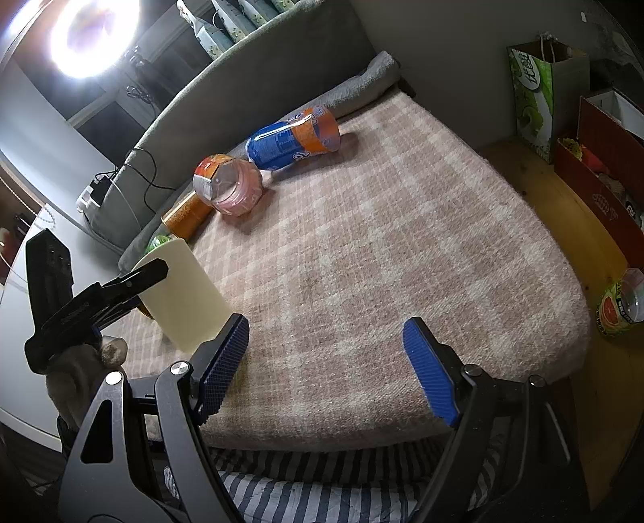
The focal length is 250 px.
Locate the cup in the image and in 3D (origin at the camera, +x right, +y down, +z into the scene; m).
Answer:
[181,297], at (-0.123, 0.037, 0.186)

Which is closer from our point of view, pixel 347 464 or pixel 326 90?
pixel 347 464

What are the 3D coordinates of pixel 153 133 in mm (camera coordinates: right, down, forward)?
(-324, -230, 349)

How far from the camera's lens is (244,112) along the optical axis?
36.0 centimetres

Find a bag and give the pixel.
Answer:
(535,93)

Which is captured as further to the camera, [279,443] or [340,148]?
[340,148]

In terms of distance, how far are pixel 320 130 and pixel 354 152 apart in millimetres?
48

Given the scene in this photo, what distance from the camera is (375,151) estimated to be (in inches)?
10.00

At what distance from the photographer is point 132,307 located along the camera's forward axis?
8.16 inches

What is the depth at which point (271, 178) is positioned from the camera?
34.7cm

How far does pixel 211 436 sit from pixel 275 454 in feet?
0.322

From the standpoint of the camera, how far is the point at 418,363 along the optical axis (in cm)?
8.9

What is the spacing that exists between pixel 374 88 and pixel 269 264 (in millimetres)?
280

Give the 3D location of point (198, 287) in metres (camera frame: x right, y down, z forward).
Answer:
(-0.111, 0.029, 0.198)

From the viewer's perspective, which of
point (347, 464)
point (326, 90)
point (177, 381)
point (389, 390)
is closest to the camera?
point (177, 381)

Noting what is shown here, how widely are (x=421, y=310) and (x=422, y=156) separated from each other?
14.9cm

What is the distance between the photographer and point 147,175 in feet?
1.356

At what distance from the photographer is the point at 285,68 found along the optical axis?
30.9cm

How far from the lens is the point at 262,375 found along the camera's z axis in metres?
0.187
